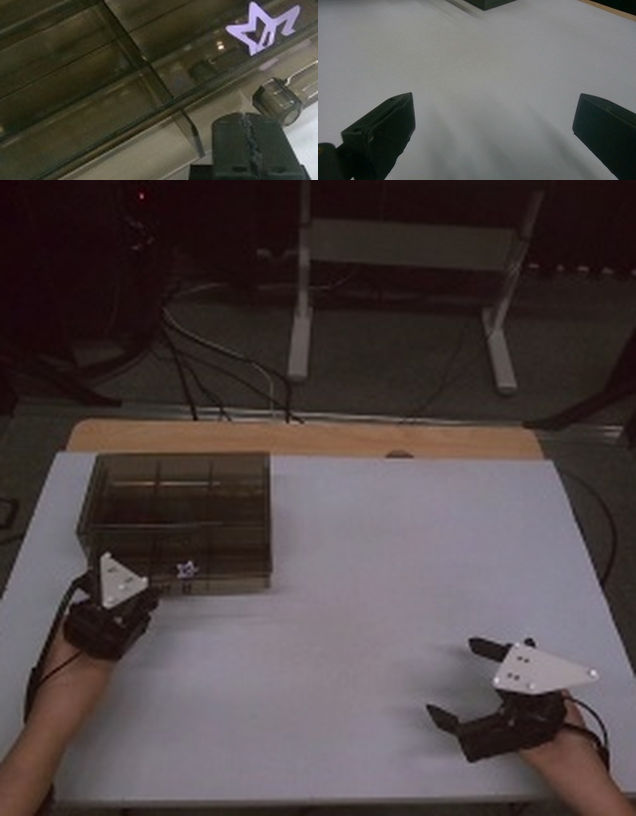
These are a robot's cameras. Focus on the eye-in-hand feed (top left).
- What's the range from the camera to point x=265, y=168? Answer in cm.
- about 7.5 cm
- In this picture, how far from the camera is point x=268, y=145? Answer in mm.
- about 84 mm
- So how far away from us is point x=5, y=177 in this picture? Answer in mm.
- about 165 mm
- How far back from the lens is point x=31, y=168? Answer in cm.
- about 16.7 cm
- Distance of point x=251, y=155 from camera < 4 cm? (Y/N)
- N
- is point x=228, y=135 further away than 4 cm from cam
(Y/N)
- Y
